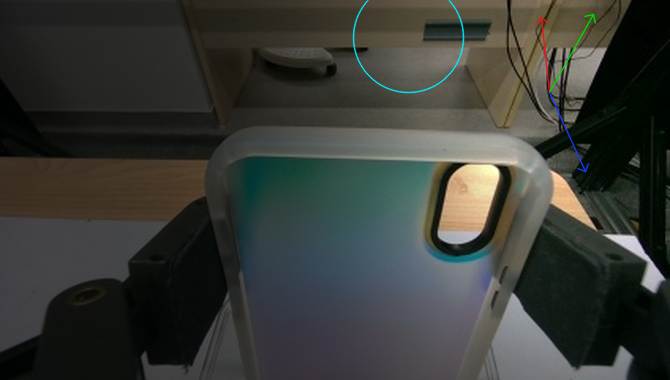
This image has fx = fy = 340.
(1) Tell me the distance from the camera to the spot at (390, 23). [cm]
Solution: approx. 113.8 cm
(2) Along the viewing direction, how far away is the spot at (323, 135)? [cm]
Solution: approx. 6.2 cm
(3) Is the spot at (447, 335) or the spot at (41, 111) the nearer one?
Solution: the spot at (447, 335)
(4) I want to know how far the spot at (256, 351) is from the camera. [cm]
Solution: approx. 9.4 cm
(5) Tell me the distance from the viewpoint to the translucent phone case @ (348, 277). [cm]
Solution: approx. 8.2 cm
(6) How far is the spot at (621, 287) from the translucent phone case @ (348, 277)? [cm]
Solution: approx. 5.2 cm
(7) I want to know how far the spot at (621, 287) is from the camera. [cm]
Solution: approx. 5.9 cm
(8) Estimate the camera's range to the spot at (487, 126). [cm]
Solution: approx. 141.5 cm
